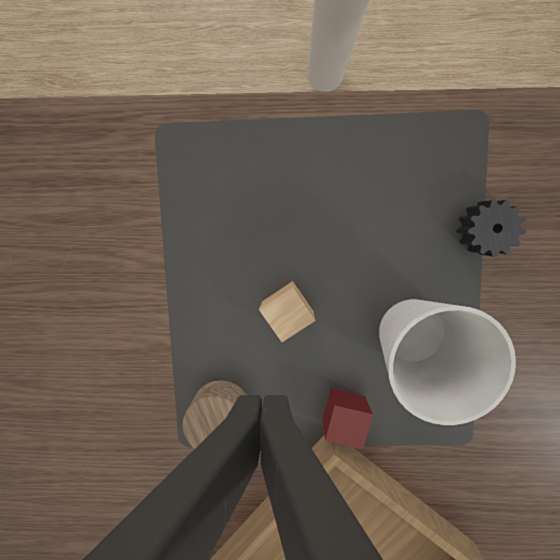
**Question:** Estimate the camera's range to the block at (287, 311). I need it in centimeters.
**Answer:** roughly 31.2cm

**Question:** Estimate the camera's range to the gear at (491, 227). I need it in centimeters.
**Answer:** roughly 30.7cm

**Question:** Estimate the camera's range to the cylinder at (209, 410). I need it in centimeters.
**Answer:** roughly 32.9cm

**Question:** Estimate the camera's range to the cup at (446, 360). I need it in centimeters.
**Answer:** roughly 32.6cm

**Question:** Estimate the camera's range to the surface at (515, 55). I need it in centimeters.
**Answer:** roughly 88.1cm

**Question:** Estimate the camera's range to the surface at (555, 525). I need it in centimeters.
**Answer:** roughly 37.1cm

